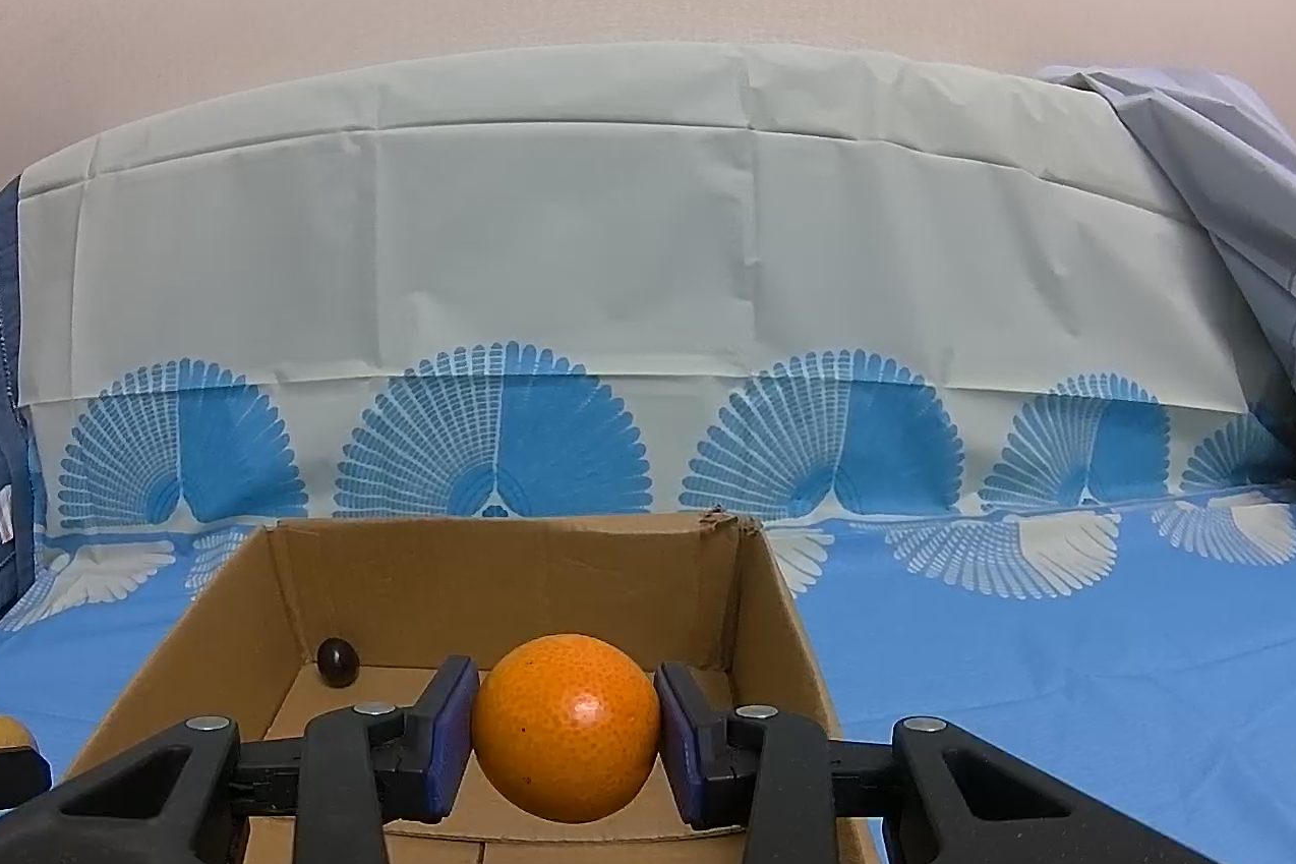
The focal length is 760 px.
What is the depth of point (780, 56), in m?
0.586
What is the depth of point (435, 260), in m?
0.616
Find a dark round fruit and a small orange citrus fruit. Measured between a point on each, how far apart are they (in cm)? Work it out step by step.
Dark round fruit: at (334, 658), depth ≈ 43.8 cm
Small orange citrus fruit: at (566, 713), depth ≈ 11.6 cm
Gap across the image ≈ 15.4 cm
Depth gap = 43.8 - 11.6 = 32.2 cm
Distance = √(gap across the image² + depth gap²) = √(15.4² + 32.2²) = 35.7 cm
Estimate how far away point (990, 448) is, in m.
0.645
